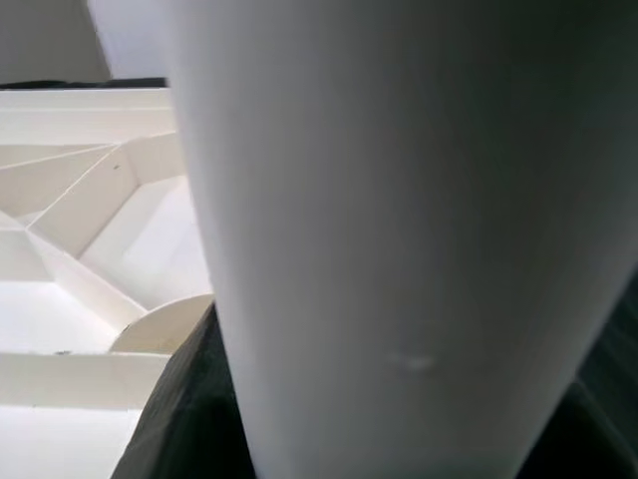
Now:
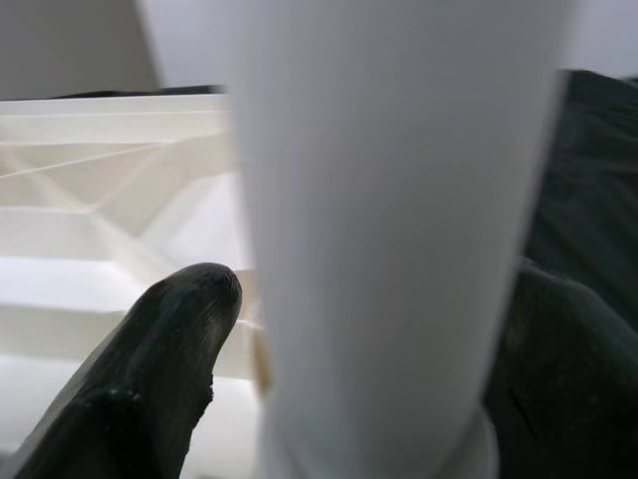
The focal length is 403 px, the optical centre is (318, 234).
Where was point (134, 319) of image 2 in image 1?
on the gripper
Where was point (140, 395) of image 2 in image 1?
out of view
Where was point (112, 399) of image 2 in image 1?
out of view
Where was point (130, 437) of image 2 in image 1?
out of view
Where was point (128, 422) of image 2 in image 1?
out of view
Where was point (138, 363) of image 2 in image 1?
on the gripper
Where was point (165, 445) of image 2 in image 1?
on the gripper
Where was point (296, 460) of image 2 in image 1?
out of view
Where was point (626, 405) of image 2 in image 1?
on the gripper
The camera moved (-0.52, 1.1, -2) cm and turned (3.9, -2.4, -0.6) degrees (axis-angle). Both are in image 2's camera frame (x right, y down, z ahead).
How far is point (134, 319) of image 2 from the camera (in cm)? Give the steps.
Match in image 1: it moves with the camera, so can't triangulate
Depth ≈ 6.6 cm
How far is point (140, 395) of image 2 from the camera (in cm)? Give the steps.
Match in image 1: out of view, so can't triangulate
Depth ≈ 5.6 cm
